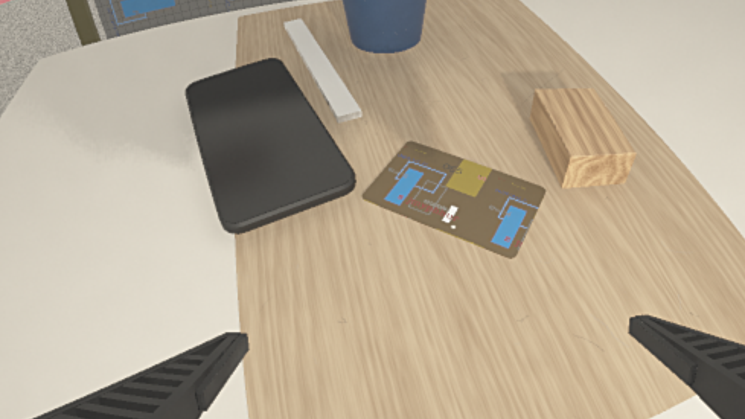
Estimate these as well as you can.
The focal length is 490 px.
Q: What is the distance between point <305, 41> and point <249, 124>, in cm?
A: Approximately 11.4 cm.
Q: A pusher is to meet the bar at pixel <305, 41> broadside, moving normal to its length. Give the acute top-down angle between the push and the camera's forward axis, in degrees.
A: Approximately 69 degrees.
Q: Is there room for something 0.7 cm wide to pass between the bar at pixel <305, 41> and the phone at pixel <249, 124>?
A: Yes.
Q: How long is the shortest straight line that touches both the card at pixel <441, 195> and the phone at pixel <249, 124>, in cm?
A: Approximately 0.6 cm.
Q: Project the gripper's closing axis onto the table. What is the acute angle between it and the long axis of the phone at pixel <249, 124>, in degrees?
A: Approximately 64 degrees.
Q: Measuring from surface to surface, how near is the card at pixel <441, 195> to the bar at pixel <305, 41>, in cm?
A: Approximately 3.9 cm.
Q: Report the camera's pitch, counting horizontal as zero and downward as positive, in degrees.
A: Approximately 47 degrees.
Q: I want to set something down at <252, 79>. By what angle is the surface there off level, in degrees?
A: Approximately 0 degrees.
